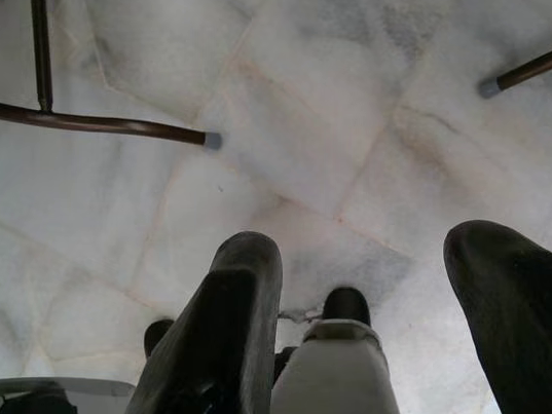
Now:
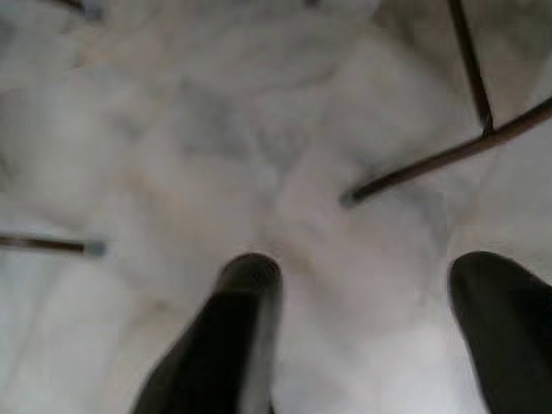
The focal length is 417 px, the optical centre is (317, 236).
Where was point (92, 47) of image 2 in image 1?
out of view
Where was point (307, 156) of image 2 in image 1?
[439, 42]
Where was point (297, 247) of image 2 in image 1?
[430, 137]
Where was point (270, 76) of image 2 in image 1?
out of view
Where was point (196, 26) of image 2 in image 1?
out of view
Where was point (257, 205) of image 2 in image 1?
[384, 94]
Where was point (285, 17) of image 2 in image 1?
out of view
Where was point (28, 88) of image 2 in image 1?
out of view
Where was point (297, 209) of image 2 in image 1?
[430, 97]
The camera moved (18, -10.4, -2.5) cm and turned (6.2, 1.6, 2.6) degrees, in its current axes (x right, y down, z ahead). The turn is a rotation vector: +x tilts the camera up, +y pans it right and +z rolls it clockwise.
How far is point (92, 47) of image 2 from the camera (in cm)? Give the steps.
Match in image 1: out of view, so can't triangulate
Depth ≈ 82.8 cm
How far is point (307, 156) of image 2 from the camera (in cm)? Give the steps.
Match in image 1: (439, 42)
Lens distortion: small
Without the rotation = (439, 42) rotated by (-6.2, -1.6, -2.6) degrees = (414, 91)
Disparity in x = 414 − 307 = 107 px
Pixels from centre = 414 − 317 = 97 px
Depth = (focal length × move right − pixels from centre × move ahead) / disparity = (417 × 18 − 97 × (-2.5)) / 107 = (7506 − (-242.5)) / 107 = 7748.5 / 107 = 72.4 cm
